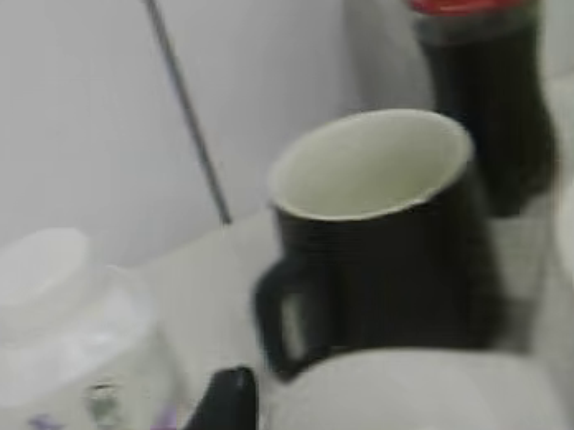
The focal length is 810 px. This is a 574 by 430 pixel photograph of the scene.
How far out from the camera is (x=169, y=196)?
45.5 centimetres

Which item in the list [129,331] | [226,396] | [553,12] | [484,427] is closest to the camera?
[484,427]

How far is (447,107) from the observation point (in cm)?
39.1

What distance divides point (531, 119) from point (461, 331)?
125mm

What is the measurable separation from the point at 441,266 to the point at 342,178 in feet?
0.221

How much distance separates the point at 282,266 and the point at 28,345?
0.096 meters

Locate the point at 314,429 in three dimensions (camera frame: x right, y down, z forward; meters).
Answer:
(0.003, 0.023, 0.086)

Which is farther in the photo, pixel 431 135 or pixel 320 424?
pixel 431 135

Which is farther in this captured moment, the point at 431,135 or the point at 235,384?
the point at 431,135

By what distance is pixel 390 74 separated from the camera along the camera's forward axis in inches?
18.84

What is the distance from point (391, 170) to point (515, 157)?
79 mm

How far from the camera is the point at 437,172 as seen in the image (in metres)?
0.327

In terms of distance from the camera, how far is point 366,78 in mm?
474

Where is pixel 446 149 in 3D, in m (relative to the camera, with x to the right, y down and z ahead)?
(0.063, -0.026, 0.325)

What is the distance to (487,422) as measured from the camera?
0.085 metres

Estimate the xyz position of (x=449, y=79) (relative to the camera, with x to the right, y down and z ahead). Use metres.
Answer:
(0.075, -0.063, 0.379)

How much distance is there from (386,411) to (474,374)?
0.036ft

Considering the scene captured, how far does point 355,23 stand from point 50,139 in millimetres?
179

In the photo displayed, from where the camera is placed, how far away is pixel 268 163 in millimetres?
472

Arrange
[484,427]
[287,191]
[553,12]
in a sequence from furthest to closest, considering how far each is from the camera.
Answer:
[553,12]
[287,191]
[484,427]

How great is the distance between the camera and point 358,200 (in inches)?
14.00

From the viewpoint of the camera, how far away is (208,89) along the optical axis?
43.9 centimetres

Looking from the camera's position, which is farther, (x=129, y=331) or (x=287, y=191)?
(x=287, y=191)
